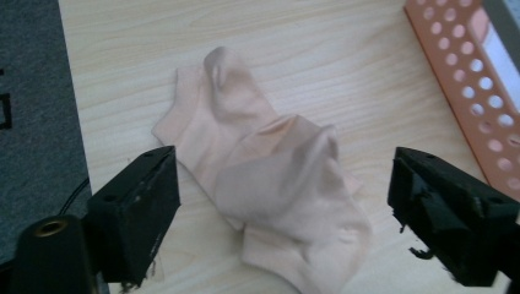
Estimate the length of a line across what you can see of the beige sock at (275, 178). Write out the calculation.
Physical span ≈ 20.3 cm
Endpoints: (196, 66), (347, 279)
Span in pixels = √((347 − 196)² + (279 − 66)²) = 261 px
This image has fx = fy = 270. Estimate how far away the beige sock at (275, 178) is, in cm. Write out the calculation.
Depth = focal length × physical span / span in pixels = 270 × 20.3 / 261 = 21.0 cm
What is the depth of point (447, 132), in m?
0.22
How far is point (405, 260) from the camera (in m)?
0.20
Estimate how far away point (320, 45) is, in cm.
23.6
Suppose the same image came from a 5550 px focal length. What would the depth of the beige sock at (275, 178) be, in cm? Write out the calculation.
Depth = focal length × physical span / span in pixels = 5550 × 20.3 / 261 = 431.7 cm
